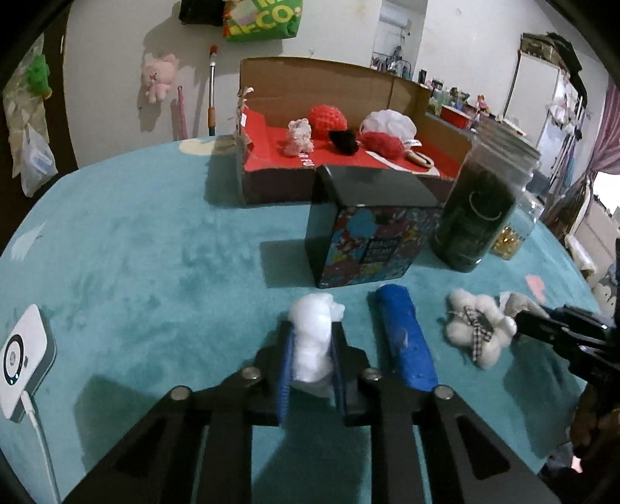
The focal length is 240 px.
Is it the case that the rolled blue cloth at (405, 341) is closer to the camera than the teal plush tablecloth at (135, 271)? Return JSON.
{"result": true}
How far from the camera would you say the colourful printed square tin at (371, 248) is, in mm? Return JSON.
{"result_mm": 128}
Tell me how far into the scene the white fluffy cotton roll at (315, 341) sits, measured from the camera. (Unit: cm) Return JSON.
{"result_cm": 10.4}
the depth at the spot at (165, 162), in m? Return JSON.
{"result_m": 0.259}
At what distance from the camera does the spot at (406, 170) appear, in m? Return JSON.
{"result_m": 0.300}
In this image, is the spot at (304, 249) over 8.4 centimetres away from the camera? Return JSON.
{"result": true}
